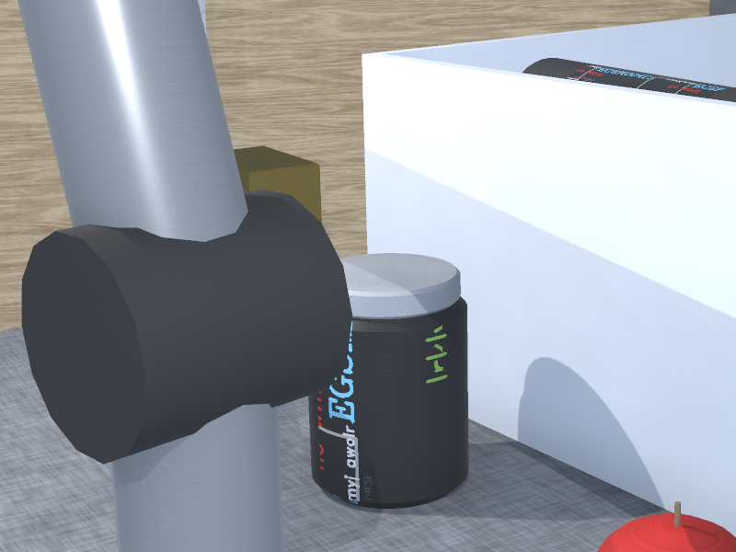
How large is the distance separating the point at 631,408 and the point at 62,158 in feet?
1.280

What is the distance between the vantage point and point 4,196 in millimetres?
3573

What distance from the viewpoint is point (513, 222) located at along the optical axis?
31.26 inches

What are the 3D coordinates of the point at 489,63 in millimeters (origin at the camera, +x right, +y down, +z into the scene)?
(84, -145, 940)

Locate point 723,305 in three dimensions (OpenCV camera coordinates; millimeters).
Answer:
(175, 15, 674)

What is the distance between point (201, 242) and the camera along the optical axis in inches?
17.57

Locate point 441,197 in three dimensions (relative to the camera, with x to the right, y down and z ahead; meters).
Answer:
(0.045, -0.049, 0.847)

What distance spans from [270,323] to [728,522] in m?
0.345

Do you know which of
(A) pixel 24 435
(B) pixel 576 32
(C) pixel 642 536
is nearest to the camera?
(C) pixel 642 536

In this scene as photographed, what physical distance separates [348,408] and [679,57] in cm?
46.9

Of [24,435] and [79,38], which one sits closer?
[79,38]

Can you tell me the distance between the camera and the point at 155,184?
443 millimetres

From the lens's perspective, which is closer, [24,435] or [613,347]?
[613,347]

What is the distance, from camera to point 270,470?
0.477 metres

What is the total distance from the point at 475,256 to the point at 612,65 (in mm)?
254

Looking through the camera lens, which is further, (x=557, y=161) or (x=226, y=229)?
(x=557, y=161)

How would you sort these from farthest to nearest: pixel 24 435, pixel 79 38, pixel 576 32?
pixel 576 32 > pixel 24 435 > pixel 79 38

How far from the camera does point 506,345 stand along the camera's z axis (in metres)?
0.820

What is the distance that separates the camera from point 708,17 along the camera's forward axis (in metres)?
1.056

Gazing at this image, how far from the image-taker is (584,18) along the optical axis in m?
3.625

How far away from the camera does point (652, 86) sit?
79.9 centimetres

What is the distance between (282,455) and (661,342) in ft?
0.785

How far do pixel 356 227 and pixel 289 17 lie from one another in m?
0.587
